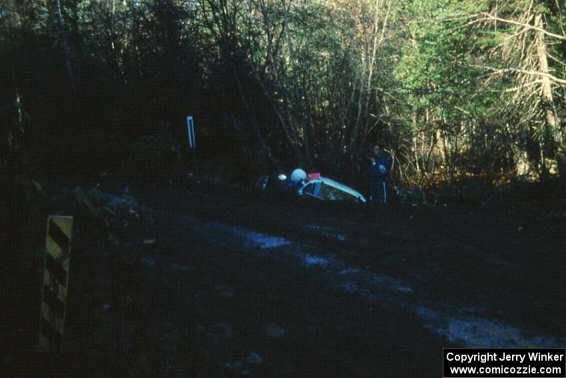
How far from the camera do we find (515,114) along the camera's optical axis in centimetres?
1867

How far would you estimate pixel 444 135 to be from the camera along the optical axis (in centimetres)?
1827

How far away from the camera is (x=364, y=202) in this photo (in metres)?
13.4

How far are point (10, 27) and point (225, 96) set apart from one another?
29.8 feet

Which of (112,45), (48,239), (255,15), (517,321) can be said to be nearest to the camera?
(48,239)

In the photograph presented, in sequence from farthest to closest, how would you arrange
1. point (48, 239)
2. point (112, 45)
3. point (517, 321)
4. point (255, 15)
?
point (112, 45)
point (255, 15)
point (517, 321)
point (48, 239)

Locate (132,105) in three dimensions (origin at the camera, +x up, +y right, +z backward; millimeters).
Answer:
(2918, -5263, -22469)

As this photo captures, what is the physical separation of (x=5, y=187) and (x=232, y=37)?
48.8 feet

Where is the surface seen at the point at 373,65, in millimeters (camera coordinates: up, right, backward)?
(4178, 3066, -21625)

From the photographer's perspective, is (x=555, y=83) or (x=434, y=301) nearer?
(x=434, y=301)

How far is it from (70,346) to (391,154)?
62.1 feet

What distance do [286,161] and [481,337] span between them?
15263mm

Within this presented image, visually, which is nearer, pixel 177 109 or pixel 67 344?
pixel 67 344

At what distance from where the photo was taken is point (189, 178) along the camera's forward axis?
63.2 feet

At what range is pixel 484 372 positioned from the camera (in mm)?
5070

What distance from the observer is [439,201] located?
15.6 m

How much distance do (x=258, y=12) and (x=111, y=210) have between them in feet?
49.5

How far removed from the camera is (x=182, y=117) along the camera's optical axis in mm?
21797

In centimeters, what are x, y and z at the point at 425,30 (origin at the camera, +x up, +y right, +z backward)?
(612, 552, -2477)

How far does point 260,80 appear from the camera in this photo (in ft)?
64.9

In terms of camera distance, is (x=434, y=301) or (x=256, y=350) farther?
(x=434, y=301)

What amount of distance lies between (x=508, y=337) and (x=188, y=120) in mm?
15648

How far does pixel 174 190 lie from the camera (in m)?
15.8
